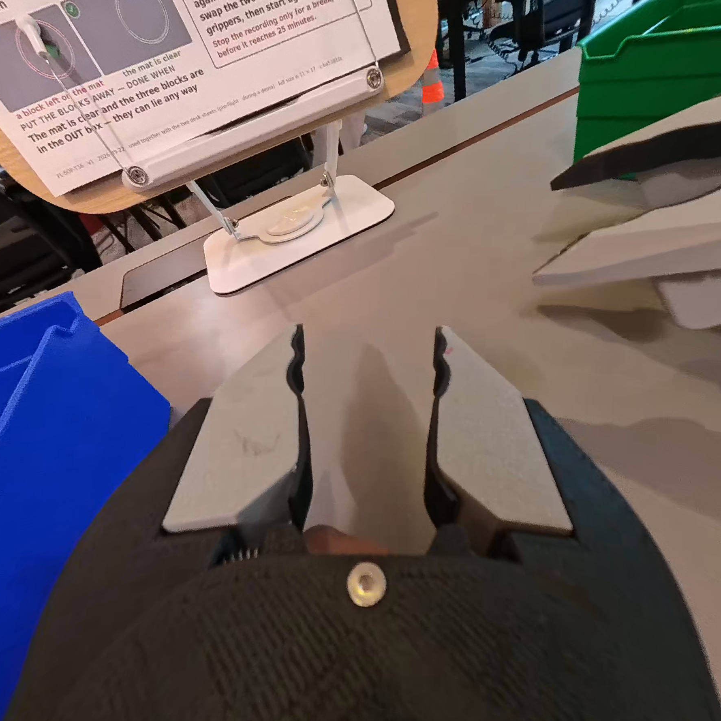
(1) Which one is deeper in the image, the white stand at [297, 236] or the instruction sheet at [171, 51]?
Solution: The white stand
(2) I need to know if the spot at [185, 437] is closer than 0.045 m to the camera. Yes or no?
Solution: No
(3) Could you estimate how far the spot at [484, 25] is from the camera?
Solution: 3.928 m
